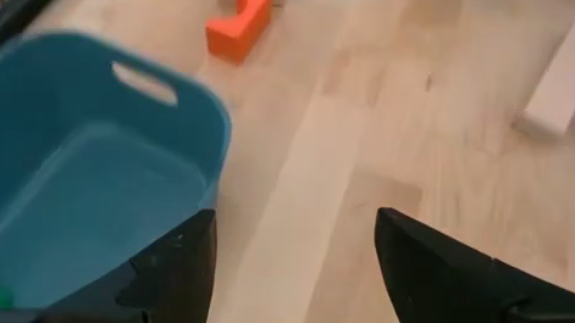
Operator: From the camera, how far is pixel (497, 3)?
a. 60.3 cm
b. 100.7 cm
c. 36.1 cm
Robot: c. 36.1 cm
Operator: which is nearer, pixel (302, 298) or pixel (433, 72)
a. pixel (433, 72)
b. pixel (302, 298)
Robot: b. pixel (302, 298)
Operator: Camera distance of pixel (252, 187)?
a. 26.3 cm
b. 56.4 cm
c. 120.9 cm
d. 259.3 cm
Robot: a. 26.3 cm
Operator: I'm trying to figure out if pixel (288, 0) or pixel (463, 235) is closer to the camera. Which?
a. pixel (288, 0)
b. pixel (463, 235)
Robot: b. pixel (463, 235)
Operator: Depth estimate for pixel (233, 170), please.
a. 12.7 cm
b. 26.8 cm
c. 56.5 cm
Robot: b. 26.8 cm
Operator: Report the point-to-point distance between pixel (433, 72) and pixel (302, 298).
a. 36.4 cm
b. 20.4 cm
Robot: b. 20.4 cm
